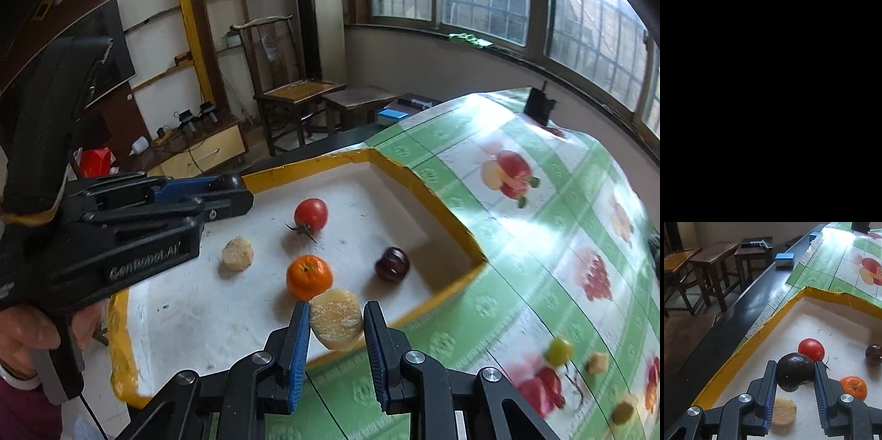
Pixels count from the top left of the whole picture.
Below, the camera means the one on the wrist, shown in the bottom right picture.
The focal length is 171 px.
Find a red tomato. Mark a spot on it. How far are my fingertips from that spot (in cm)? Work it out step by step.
Where the fingertips would meet: at (794, 370), depth ~ 13.1 cm
Red tomato: at (811, 349), depth ~ 19.0 cm
Ahead = object depth - fingertip depth = 19.0 - 13.1 = 5.9 cm
Right of the fingertips ~ 1.9 cm
Down from the fingertips ~ -0.9 cm
Total distance = sqrt(ahead**2 + right**2 + down**2) = sqrt(5.9**2 + 1.9**2 + (-0.9)**2) = 6.3 cm
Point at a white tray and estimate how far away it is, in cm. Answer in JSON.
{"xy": [852, 316], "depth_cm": 25.3}
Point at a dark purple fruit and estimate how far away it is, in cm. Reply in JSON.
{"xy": [875, 354], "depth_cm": 19.9}
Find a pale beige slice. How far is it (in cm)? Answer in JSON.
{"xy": [782, 411], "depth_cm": 15.2}
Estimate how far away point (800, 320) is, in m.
0.255
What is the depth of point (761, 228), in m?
1.339
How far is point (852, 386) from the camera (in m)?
0.160
